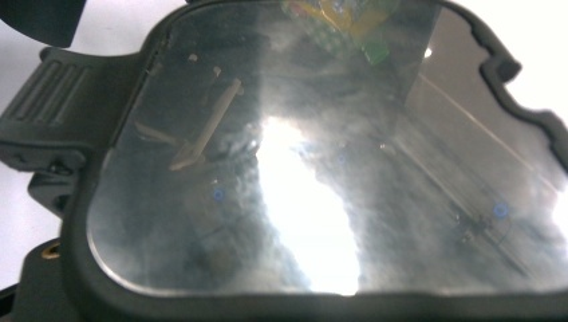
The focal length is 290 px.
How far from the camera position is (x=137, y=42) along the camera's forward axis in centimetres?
20.8

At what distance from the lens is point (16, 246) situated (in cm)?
12.4

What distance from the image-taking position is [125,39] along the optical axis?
21.1 cm

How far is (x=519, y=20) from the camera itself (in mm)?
223
